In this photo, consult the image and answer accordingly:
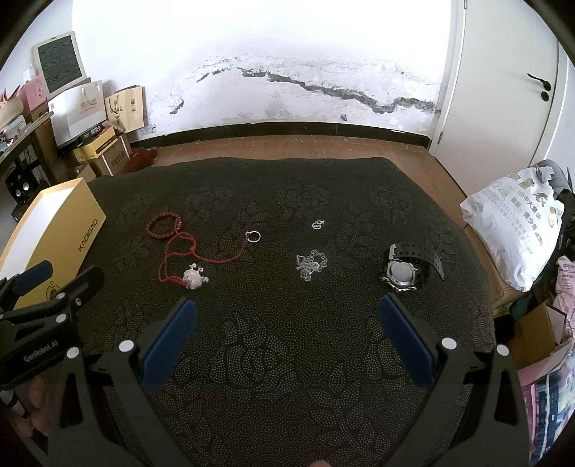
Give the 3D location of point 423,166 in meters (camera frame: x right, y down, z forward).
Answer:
(0.958, -0.472, 1.302)

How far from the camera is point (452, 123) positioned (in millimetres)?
1105

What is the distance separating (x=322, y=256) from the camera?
0.290 metres

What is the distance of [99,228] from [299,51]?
4.714 ft

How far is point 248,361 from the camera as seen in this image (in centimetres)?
20.3

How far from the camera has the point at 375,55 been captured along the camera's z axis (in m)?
1.030

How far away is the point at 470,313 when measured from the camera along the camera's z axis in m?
0.217

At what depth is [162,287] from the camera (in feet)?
0.843

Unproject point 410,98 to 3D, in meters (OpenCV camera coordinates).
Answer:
(0.907, -1.004, 1.228)

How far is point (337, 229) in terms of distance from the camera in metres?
0.321

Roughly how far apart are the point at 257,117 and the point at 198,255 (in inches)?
55.44

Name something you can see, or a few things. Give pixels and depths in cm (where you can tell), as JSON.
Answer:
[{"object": "tangled silver chain", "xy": [310, 266]}, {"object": "whitish pendant", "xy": [193, 277], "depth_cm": 25.9}, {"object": "red cord necklace", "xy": [201, 257]}, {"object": "dark patterned mat", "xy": [288, 360], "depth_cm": 20.4}, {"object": "small silver ring", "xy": [254, 236]}]

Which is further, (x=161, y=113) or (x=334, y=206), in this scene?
(x=161, y=113)

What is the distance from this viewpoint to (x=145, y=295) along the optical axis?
0.247 meters

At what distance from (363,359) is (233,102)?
159.5cm

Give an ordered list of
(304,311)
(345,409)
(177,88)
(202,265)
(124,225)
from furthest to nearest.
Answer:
(177,88) → (124,225) → (202,265) → (304,311) → (345,409)

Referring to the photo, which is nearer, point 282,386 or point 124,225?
point 282,386

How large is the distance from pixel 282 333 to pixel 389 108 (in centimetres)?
167.8
